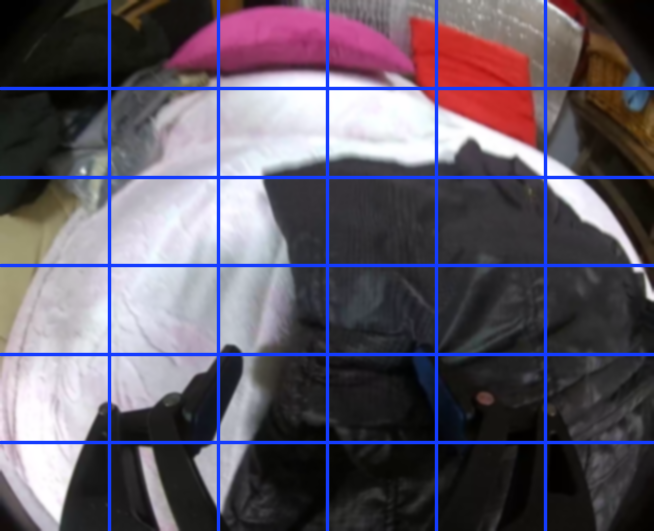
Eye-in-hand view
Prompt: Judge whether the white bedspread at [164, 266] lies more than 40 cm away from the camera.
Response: No.

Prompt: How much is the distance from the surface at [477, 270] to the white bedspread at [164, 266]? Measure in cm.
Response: About 22.5 cm.

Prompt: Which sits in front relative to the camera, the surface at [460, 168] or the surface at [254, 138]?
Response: The surface at [460, 168].

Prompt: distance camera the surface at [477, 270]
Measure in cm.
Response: About 12.0 cm.

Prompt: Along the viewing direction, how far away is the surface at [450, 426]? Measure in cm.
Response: About 6.6 cm.

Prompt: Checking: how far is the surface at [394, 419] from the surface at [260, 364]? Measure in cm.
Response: About 8.0 cm.

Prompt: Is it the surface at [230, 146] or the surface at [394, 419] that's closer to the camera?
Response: The surface at [394, 419].

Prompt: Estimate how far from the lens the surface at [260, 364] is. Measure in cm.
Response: About 13.5 cm.

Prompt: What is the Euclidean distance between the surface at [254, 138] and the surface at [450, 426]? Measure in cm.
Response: About 40.2 cm.

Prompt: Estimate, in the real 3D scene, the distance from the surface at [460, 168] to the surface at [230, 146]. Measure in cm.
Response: About 30.8 cm.

